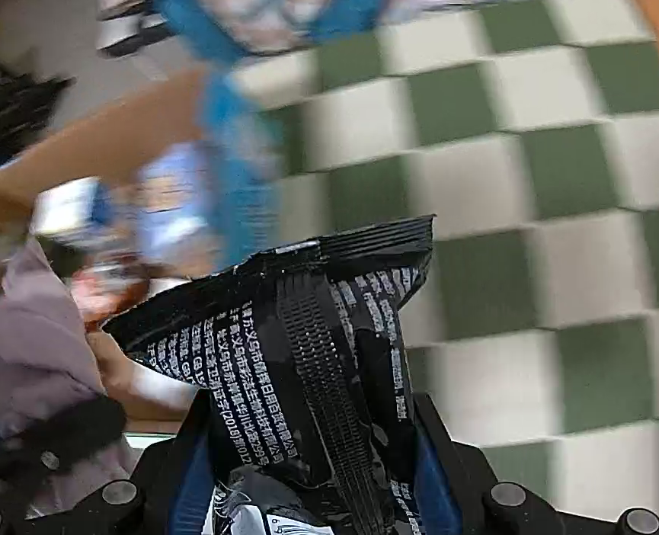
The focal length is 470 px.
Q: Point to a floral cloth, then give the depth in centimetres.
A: I can't answer that: there isn't a floral cloth in the photo.
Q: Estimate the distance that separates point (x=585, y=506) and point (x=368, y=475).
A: That's roughly 25.0 centimeters.
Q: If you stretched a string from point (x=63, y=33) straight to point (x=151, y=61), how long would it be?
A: Roughly 91.0 centimeters in a straight line.
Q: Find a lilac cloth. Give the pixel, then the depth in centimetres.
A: (x=42, y=345), 15.0 centimeters
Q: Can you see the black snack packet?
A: yes
